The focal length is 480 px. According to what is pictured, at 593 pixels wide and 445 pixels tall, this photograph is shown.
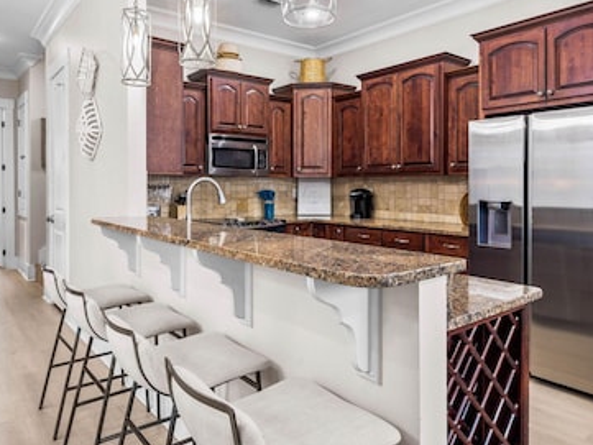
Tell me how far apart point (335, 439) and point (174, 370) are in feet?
1.44

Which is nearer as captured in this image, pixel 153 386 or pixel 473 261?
pixel 153 386

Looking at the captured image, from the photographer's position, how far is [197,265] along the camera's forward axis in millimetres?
2197

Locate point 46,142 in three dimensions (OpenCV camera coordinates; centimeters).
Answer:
(-282, -92, 531)

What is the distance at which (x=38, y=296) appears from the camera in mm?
5308

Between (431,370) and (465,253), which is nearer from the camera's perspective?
(431,370)

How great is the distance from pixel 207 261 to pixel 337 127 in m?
3.42

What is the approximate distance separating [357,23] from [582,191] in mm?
2917

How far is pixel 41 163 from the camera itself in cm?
592

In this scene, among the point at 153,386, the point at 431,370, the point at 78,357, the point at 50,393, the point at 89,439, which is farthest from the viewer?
the point at 78,357

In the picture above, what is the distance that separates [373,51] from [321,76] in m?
0.64

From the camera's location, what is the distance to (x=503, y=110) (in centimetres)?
326

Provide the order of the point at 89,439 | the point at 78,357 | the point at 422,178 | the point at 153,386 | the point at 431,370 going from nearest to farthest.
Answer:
the point at 431,370 < the point at 153,386 < the point at 89,439 < the point at 78,357 < the point at 422,178

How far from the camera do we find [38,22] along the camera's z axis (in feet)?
15.2

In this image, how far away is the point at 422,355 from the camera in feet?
4.16

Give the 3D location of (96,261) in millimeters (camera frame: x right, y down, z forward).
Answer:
(-1467, 280, 3499)

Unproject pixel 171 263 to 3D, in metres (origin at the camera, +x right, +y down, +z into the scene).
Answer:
(-0.62, 0.20, 2.36)

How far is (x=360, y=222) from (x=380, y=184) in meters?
0.69

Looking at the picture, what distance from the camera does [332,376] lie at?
154 centimetres

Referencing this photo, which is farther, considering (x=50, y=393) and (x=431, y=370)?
(x=50, y=393)

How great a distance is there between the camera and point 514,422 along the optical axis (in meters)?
1.71

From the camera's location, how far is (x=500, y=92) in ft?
10.7

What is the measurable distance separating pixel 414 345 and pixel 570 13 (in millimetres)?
2648
